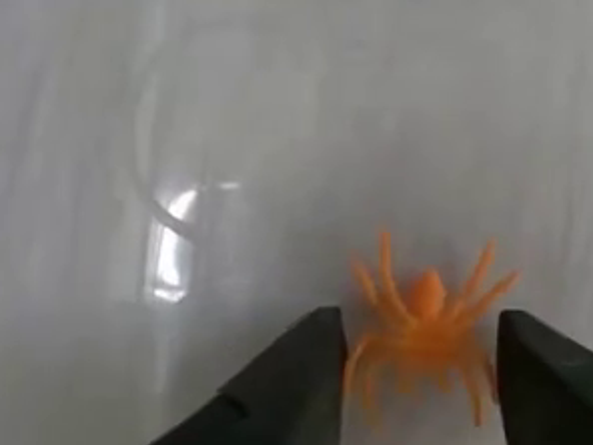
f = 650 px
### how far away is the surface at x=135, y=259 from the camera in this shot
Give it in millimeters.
102mm

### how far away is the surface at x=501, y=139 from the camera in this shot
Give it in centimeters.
10.3cm

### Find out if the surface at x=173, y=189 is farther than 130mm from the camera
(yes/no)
no

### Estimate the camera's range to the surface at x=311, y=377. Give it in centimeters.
8.0cm

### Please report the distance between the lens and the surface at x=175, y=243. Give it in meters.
0.102m

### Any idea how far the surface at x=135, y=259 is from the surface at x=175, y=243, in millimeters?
6mm

